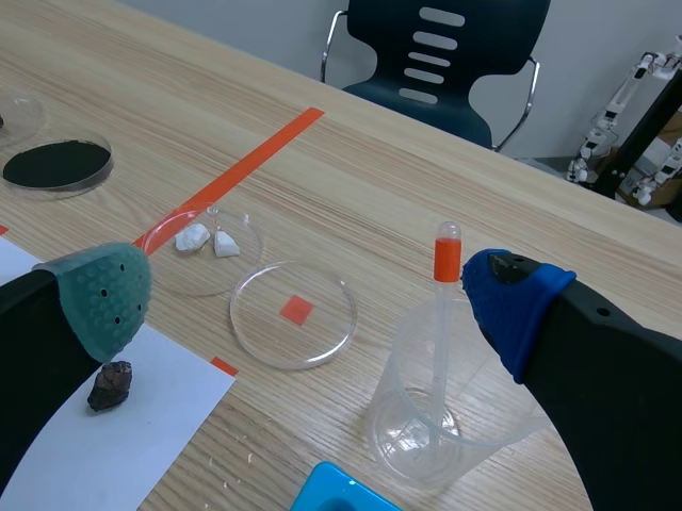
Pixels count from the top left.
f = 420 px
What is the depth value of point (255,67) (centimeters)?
54.8
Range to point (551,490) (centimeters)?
25.6
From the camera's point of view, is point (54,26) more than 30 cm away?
Yep
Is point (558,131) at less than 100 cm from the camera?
Nope
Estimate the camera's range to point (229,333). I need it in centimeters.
29.1
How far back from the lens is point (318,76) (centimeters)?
124.6
